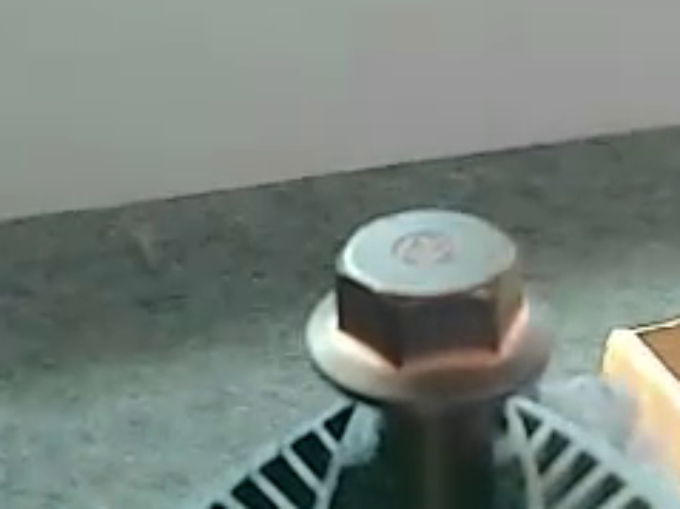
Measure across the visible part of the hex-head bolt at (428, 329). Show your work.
Actual size ≈ 1.8 cm
Endpoints: (428, 211), (428, 402)
Apparent size = 402 − 211 = 191 px
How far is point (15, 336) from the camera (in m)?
0.417
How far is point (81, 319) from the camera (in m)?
0.428
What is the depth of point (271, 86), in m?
0.497
